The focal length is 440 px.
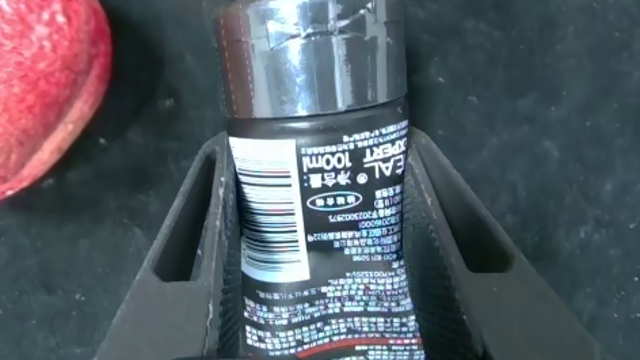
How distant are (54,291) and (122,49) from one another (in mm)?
79

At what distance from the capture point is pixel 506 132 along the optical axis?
147 millimetres

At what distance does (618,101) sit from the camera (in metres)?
0.151

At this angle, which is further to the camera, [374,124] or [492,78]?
[492,78]

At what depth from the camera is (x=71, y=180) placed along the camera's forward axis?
0.130 metres

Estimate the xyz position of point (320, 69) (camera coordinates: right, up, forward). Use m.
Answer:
(0.000, 0.024, 0.095)

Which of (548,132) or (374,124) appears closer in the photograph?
(374,124)

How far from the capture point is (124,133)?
5.16 inches

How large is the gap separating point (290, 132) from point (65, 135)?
0.194ft

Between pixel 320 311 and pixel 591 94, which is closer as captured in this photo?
pixel 320 311

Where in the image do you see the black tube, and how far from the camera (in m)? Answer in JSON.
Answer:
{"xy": [317, 186], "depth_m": 0.103}

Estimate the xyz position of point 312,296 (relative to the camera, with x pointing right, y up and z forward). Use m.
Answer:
(-0.002, -0.029, 0.111)

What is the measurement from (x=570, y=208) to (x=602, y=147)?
0.074 feet

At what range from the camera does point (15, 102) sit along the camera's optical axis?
84mm

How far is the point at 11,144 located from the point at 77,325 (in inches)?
2.76

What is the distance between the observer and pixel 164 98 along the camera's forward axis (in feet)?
0.433

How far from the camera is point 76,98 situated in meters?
0.100

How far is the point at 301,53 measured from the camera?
9.4 cm
